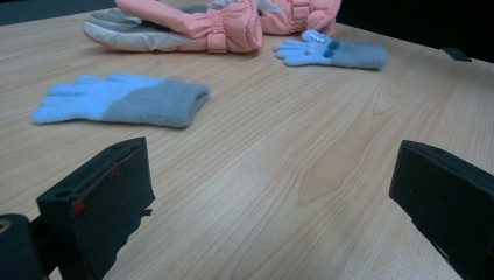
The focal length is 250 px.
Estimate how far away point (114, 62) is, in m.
0.28
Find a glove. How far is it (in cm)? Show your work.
Position in the image: (127, 98)
Opposite edges: (44, 98), (205, 101)
Span in the image = sqrt((205 - 44)^2 + (101 - 98)^2) = 161 px
True span: about 13.7 cm
Depth = focal length * true span / span in the image = 250 * 13.7 / 161 = 21.3 cm
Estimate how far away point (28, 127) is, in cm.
19.2
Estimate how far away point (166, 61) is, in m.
0.29
